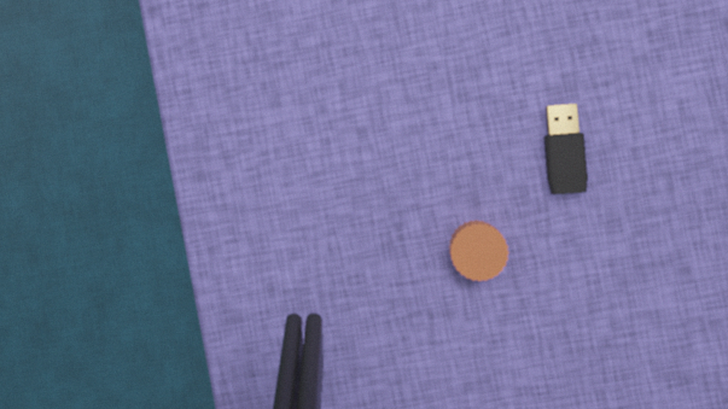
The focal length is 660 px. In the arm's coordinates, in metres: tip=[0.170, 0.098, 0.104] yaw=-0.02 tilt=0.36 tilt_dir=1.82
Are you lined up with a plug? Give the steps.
Plug: at (565, 151)
Where the gripper would land: (348, 262)
Offset right in the picture ~ 0.090 m
Offset up in the picture ~ 0.047 m
Picture right, in the arm's axes = (cos(yaw), sin(yaw)) = (cos(-0.02), sin(-0.02)) = (1.000, -0.020)
Picture up, in the arm's axes = (-sin(yaw), cos(yaw)) = (0.020, 1.000)
Move = offset right * picture right + offset up * picture up = 0.090 * (1.000, -0.020) + 0.047 * (0.020, 1.000) = (0.091, 0.045) m
Target = tip + move = (0.170, 0.098) + (0.091, 0.045) = (0.261, 0.143) m
Length of the move = sqrt(0.091**2 + 0.045**2) = 0.102 m
Lined up (within 0.02 m)? 0.102 >= 0.02, so no
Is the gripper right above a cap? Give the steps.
Cap: at (478, 250)
Where the gripper would land: (348, 262)
Offset right in the picture ~ 0.054 m
Offset up in the picture ~ 0.008 m
Picture right, in the arm's axes = (cos(yaw), sin(yaw)) = (cos(-0.02), sin(-0.02)) = (1.000, -0.020)
Picture up, in the arm's axes = (-sin(yaw), cos(yaw)) = (0.020, 1.000)
Move = offset right * picture right + offset up * picture up = 0.054 * (1.000, -0.020) + 0.008 * (0.020, 1.000) = (0.054, 0.007) m
Target = tip + move = (0.170, 0.098) + (0.054, 0.007) = (0.224, 0.105) m
Length of the move = sqrt(0.054**2 + 0.007**2) = 0.054 m
Lined up (within 0.02 m)? 0.054 >= 0.02, so no
